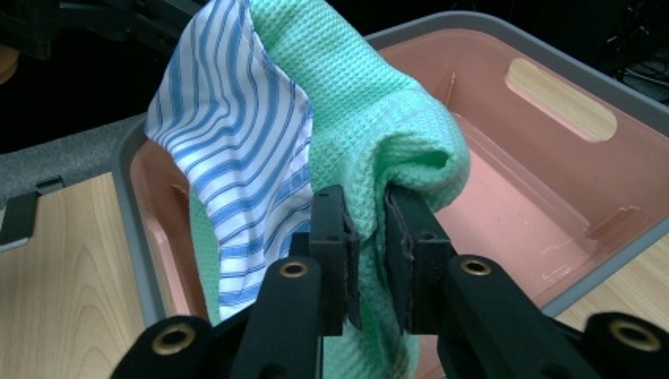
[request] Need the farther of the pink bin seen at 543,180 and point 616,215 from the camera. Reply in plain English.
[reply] The pink bin seen at 543,180 is more distant.
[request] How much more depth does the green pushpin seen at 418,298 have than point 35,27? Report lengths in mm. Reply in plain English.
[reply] I can't see the green pushpin here.
